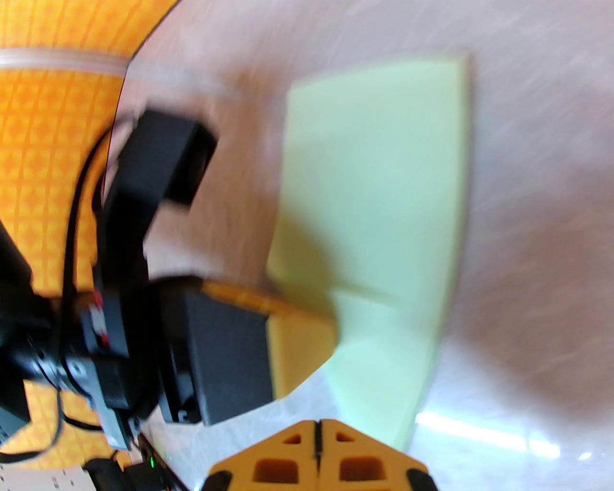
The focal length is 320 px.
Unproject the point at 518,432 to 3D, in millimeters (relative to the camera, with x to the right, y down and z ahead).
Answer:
(80, 65, 90)

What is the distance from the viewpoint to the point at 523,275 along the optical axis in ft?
0.306

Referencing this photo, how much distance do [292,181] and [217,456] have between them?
0.248 m

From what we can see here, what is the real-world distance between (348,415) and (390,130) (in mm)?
135

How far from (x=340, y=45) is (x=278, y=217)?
4.04 inches

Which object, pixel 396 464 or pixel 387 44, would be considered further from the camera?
pixel 387 44

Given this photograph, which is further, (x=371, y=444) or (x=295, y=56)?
(x=295, y=56)

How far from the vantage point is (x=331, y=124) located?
147 mm

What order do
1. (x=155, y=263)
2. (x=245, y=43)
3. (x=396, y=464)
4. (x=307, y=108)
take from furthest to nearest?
(x=155, y=263) > (x=245, y=43) > (x=307, y=108) > (x=396, y=464)

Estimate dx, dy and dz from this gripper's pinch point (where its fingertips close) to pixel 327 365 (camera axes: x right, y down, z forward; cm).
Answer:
(0.6, 0.1, 6.4)

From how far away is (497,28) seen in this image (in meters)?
0.085

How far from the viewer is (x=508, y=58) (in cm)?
8.6

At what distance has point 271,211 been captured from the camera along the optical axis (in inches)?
7.01

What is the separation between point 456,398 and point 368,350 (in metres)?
0.046

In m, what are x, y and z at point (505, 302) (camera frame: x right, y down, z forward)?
(0.069, 0.014, 0.098)

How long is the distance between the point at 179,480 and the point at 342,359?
0.390 metres

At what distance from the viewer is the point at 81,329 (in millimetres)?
116

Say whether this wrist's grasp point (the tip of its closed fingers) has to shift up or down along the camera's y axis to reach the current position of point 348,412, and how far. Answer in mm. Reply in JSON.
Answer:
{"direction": "down", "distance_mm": 25}

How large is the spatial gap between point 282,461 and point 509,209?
106 mm

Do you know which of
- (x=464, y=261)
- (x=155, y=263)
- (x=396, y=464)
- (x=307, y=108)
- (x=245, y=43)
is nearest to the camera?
(x=396, y=464)

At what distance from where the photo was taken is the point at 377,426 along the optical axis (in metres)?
0.135

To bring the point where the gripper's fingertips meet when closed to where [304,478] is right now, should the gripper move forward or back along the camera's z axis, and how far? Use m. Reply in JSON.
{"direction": "back", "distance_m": 0.030}

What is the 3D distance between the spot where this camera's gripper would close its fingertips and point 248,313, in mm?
48

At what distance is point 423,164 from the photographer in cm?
11.8

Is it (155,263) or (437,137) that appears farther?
(155,263)

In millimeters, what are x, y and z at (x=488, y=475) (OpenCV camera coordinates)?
(75, 90, 96)

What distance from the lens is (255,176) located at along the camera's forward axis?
0.614 ft
